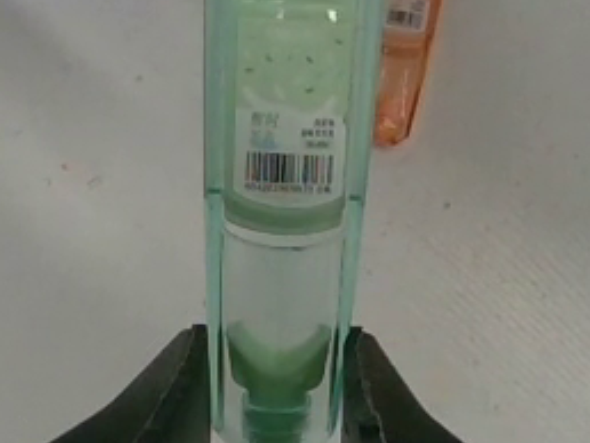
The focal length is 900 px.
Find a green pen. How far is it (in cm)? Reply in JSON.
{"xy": [282, 124], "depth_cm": 12.4}
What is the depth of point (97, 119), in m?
0.36
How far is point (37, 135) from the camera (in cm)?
36.1
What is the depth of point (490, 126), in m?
0.34
